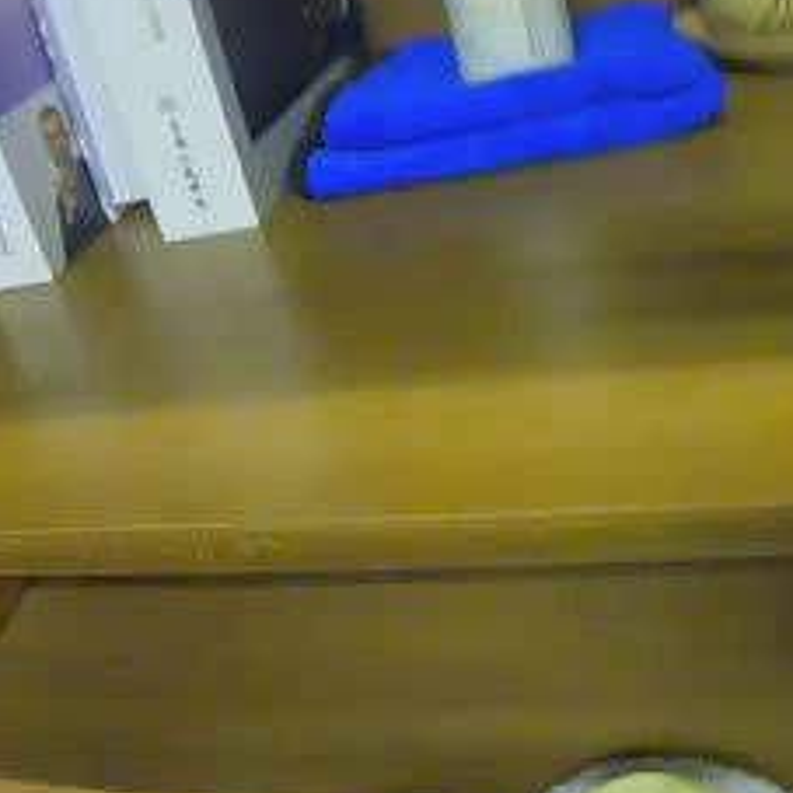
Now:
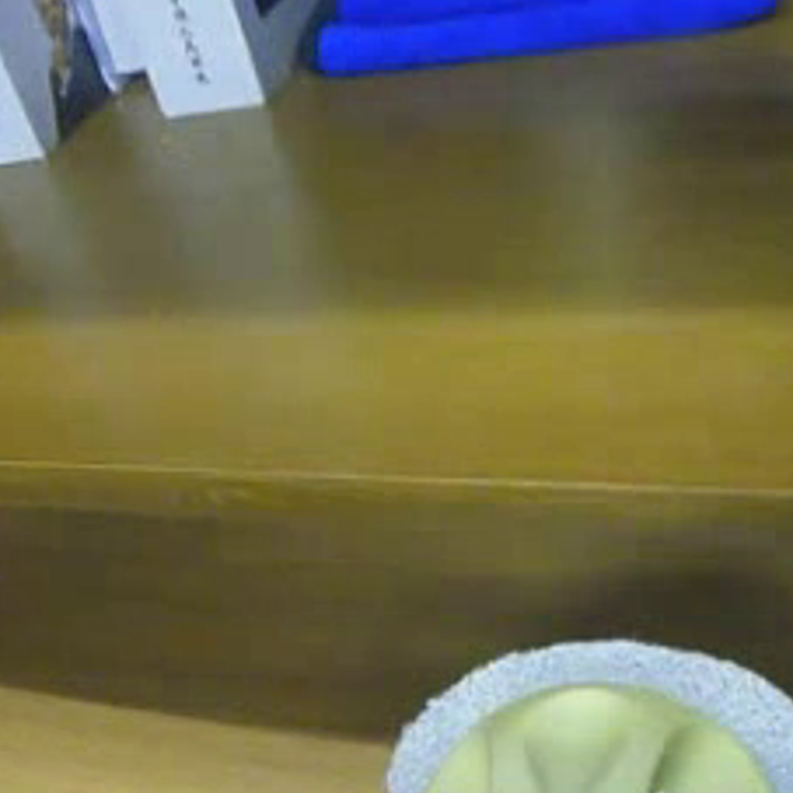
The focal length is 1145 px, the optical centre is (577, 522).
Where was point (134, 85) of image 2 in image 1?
[134, 213]
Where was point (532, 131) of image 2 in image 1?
[505, 236]
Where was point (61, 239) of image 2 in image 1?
[71, 350]
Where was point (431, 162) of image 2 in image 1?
[415, 265]
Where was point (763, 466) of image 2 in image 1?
[735, 487]
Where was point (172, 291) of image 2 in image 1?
[181, 386]
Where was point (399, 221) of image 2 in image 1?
[392, 315]
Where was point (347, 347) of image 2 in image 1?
[354, 419]
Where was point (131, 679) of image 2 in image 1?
[149, 764]
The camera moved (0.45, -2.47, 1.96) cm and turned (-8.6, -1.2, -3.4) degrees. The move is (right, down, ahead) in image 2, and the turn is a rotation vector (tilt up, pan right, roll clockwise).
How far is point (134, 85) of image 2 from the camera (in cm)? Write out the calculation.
Same point in image 1: (134, 213)
Lens distortion: too large to triangulate
Depth by eye: about 33.2 cm
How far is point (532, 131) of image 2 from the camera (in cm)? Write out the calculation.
Same point in image 1: (505, 236)
Lens distortion: too large to triangulate
Depth by eye: about 26.7 cm
